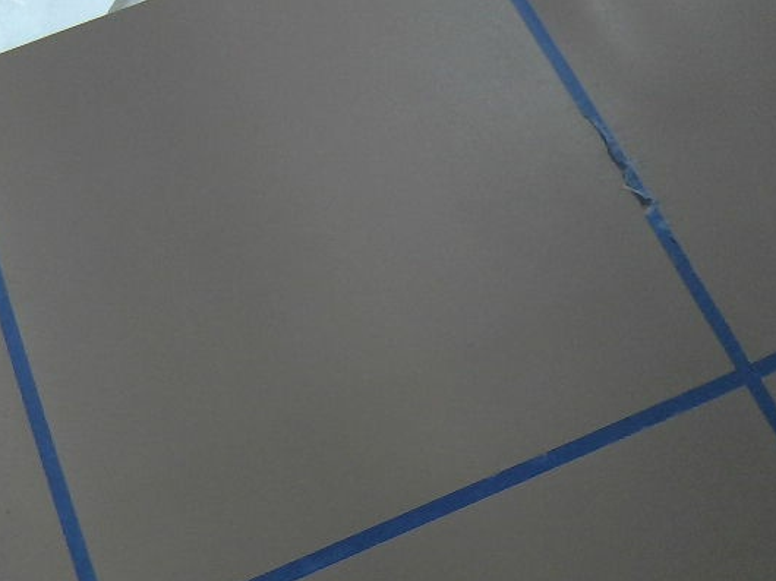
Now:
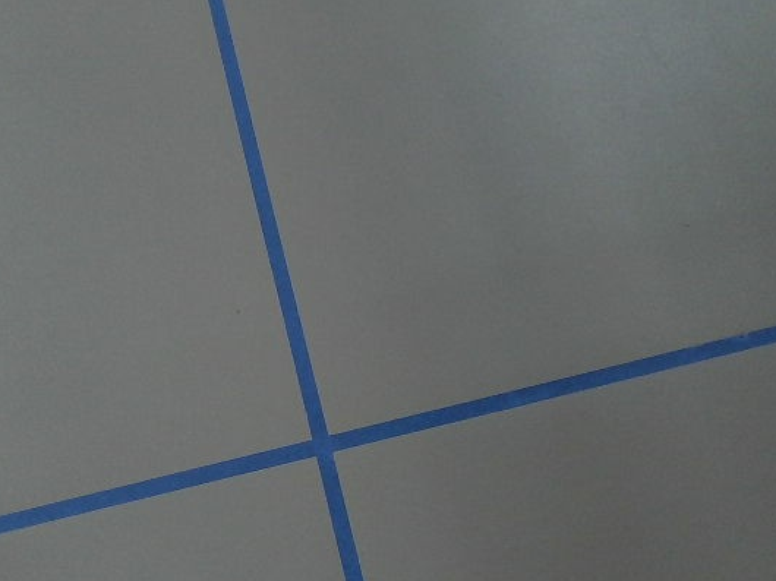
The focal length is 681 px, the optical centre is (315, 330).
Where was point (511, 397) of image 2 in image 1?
[306, 563]
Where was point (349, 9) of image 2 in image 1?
[103, 169]
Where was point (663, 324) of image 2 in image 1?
[456, 456]
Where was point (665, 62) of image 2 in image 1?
[428, 176]
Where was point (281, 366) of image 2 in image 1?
[59, 567]
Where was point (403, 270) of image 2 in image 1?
[180, 439]
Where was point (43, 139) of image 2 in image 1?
out of view
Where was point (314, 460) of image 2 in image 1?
out of view
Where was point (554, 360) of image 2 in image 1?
[346, 515]
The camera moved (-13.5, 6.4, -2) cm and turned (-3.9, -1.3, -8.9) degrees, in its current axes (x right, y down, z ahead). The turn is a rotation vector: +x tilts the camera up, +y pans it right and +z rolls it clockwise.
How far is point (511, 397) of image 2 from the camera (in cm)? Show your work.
Same point in image 1: (306, 563)
Lens distortion: small
Without the rotation = (306, 563) rotated by (3.9, 1.3, 8.9) degrees = (290, 509)
Shift in x = 290 - 511 = -221 px
Pixels from centre = 290 - 315 = -25 px
Depth = (focal length × move right - pixels from centre × move ahead) / shift = (681 × (-13.5) - (-25) × (-2)) / (-221) = (-9193.5 - 50) / (-221) = -9243.5 / (-221) = 41.8 cm
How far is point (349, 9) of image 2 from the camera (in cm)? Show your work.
Same point in image 1: (103, 169)
Lens distortion: small
Without the rotation = (103, 169) rotated by (3.9, 1.3, 8.9) degrees = (147, 90)
Shift in x = 147 - 349 = -202 px
Pixels from centre = 147 - 315 = -168 px
Depth = (focal length × move right - pixels from centre × move ahead) / shift = (681 × (-13.5) - (-168) × (-2)) / (-202) = (-9193.5 - 336) / (-202) = -9529.5 / (-202) = 47.2 cm
